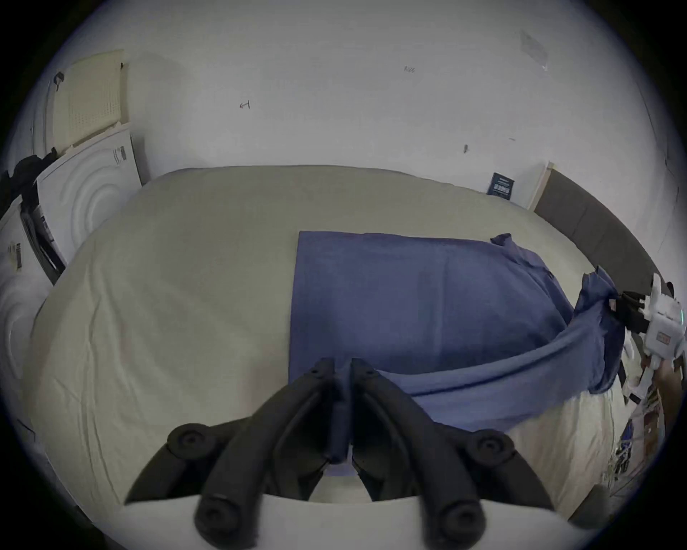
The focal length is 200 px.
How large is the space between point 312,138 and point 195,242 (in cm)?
65.8

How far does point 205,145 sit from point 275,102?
375 mm

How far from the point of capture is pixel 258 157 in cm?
74.7

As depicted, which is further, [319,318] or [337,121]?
[337,121]

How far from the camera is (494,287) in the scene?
29.8cm

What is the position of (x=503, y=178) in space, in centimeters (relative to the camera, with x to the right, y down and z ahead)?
(87.5, -52.9, 80.3)

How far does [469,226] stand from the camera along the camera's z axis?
0.480m

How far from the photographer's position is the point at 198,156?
27.25 inches

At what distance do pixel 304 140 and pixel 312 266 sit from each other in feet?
2.295

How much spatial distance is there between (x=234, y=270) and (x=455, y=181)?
40.19 inches

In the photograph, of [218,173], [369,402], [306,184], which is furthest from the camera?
[218,173]

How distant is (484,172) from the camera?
797mm

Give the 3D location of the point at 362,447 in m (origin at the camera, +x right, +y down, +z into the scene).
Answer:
(0.009, 0.082, 0.074)

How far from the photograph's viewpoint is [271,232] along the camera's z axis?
356mm

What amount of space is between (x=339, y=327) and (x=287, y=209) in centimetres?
31.0

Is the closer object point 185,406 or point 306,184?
point 185,406

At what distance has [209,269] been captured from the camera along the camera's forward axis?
274 millimetres

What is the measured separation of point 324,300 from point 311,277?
0.043m

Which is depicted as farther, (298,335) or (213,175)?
(213,175)

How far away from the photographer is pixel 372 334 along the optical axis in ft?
0.737

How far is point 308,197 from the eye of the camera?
48.6 cm

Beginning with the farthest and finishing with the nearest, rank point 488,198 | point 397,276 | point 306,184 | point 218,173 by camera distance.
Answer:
point 488,198 → point 218,173 → point 306,184 → point 397,276

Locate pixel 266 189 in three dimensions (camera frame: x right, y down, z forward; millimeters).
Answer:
(-214, -237, 509)
